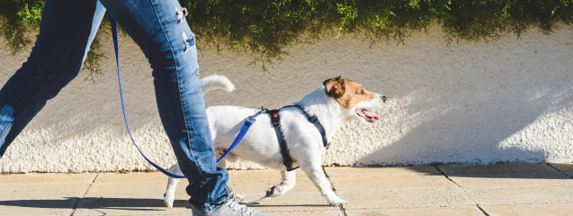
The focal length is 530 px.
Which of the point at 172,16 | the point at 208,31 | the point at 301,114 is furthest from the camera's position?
the point at 208,31

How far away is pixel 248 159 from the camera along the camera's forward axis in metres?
3.59

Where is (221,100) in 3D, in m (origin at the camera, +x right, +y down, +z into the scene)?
(-0.55, -0.07, 4.50)

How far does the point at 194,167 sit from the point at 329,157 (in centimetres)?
258

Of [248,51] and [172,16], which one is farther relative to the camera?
[248,51]

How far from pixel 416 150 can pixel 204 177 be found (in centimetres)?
288

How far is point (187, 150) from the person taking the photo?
2.21 metres

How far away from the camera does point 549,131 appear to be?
4719mm

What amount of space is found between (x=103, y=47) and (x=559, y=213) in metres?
3.59

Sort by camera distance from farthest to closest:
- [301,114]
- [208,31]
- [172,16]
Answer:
[208,31] → [301,114] → [172,16]

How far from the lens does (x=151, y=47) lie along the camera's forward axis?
6.91 ft

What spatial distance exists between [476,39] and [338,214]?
7.27 ft

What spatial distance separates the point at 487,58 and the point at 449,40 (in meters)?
0.38

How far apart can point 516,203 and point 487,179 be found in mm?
744

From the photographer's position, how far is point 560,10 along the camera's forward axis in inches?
176

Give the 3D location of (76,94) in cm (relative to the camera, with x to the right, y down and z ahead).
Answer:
(-178, -12, 446)

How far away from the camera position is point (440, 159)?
475 centimetres

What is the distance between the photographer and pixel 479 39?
456 centimetres

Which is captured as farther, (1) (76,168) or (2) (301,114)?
(1) (76,168)

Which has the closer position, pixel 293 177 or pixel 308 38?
pixel 293 177

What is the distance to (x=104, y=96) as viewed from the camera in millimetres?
4469

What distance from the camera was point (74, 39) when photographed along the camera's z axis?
2.52 metres

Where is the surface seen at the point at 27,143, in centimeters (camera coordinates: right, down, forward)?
(-220, 30, 449)
